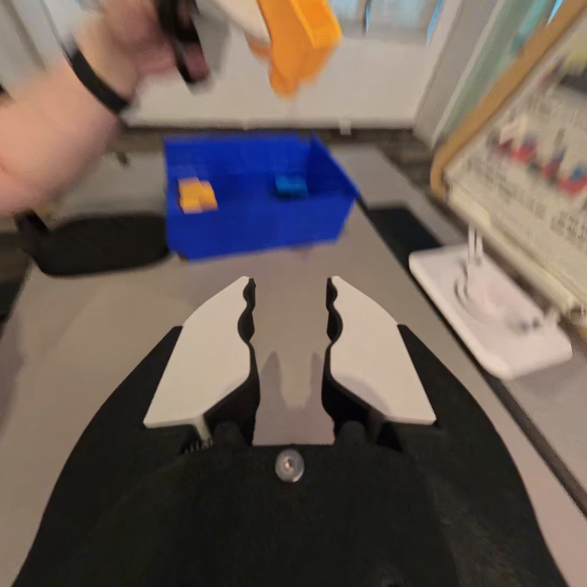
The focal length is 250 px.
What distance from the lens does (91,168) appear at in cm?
54.4

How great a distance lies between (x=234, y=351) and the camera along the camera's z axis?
0.08 m

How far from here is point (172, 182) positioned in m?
0.45

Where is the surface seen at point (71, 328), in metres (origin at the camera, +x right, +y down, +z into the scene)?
(-0.285, 0.045, 0.316)

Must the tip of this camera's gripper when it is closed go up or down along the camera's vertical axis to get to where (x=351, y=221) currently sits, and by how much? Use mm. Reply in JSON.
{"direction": "up", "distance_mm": 143}

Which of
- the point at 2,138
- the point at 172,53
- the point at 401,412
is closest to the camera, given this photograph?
the point at 401,412

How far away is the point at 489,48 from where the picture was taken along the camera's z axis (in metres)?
2.33

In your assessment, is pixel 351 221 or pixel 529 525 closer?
pixel 529 525

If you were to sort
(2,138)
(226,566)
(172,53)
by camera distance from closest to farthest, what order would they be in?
(226,566)
(172,53)
(2,138)

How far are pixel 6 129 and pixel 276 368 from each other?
42.0cm

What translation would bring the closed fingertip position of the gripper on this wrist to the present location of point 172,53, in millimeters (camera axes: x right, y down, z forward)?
(-117, -227, 95)

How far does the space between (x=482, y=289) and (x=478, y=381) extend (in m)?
0.17

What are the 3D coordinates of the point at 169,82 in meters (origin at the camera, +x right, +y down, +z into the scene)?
(-1.060, -1.806, 2.110)

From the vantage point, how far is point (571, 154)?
0.799 feet

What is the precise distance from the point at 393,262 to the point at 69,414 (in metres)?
0.49

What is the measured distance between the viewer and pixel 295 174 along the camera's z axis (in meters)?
0.54

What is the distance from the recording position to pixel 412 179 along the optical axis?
2.23m

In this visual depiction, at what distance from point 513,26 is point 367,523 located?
12.517 feet

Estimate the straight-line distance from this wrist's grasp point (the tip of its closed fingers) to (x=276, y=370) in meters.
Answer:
0.19

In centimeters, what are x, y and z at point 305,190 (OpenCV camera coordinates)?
(2.5, -21.0, 50.2)

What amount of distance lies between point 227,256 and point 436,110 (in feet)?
11.23

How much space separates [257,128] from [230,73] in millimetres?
486

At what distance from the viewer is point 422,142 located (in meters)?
2.83

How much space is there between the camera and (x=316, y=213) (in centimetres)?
38.4

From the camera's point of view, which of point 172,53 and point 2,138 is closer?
point 172,53

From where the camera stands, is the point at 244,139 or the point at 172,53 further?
the point at 244,139

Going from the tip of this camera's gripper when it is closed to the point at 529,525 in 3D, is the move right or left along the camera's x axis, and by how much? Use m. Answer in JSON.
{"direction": "right", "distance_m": 0.045}
